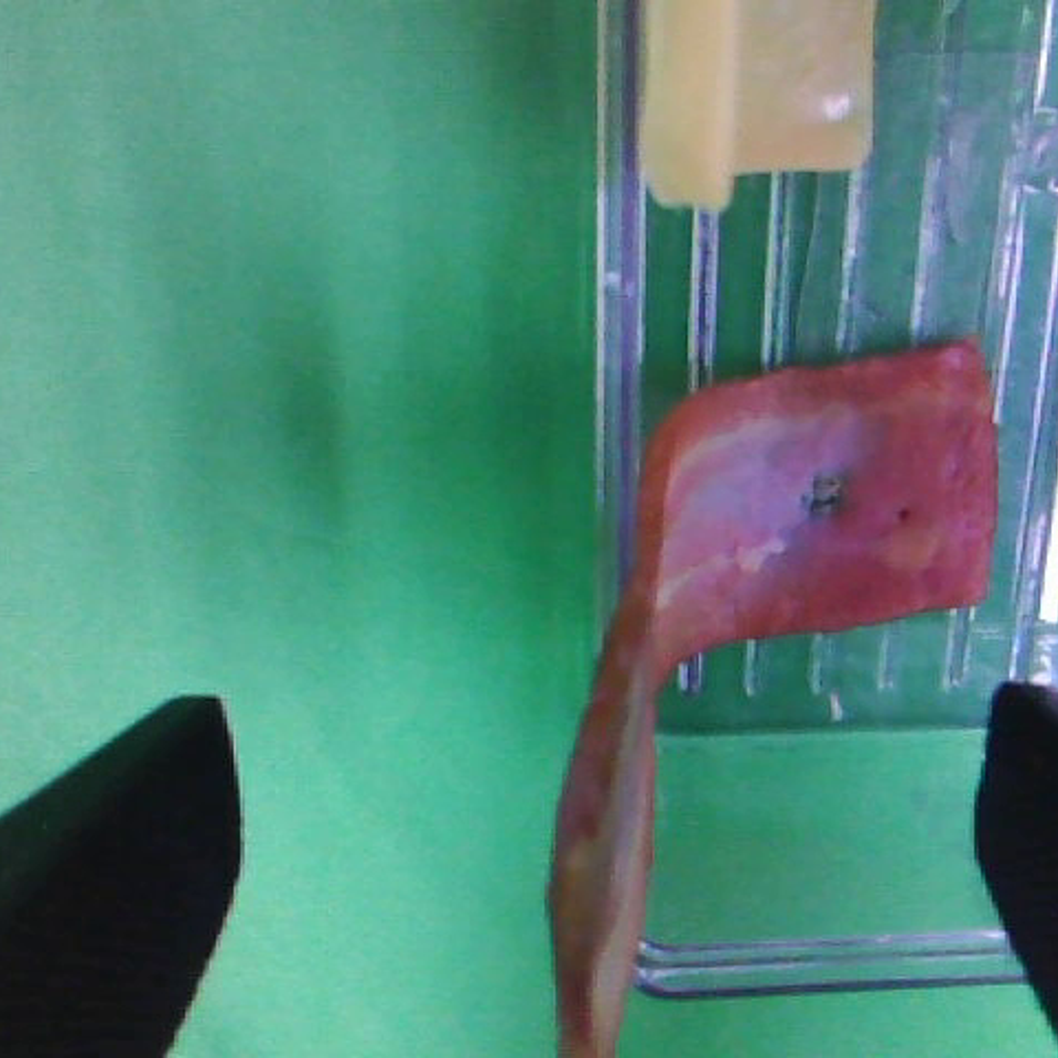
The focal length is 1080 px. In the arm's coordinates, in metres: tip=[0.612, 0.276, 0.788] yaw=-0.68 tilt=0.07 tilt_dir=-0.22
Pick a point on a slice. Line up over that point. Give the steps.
Slice: at (818, 497)
Spot straight below the gripper: (605, 765)
Error right in the image ≈ 0.036 m
Error up in the image ≈ 0.014 m
Image right, in the arm's axes = (cos(yaw), sin(yaw)) = (cos(-0.68), sin(-0.68)) = (0.778, -0.629)
Image up, in the arm's axes = (-sin(yaw), cos(yaw)) = (0.629, 0.778)
Move = error right · image right + error up · image up = 0.036 · (0.778, -0.629) + 0.014 · (0.629, 0.778) = (0.037, -0.012) m
Target = tip + move = (0.612, 0.276) + (0.037, -0.012) = (0.649, 0.264) m
Distance to move = √(0.037² + (-0.012)²) = 0.039 m
Lined up already (within 0.02 m)? 0.039 ≥ 0.02, so no
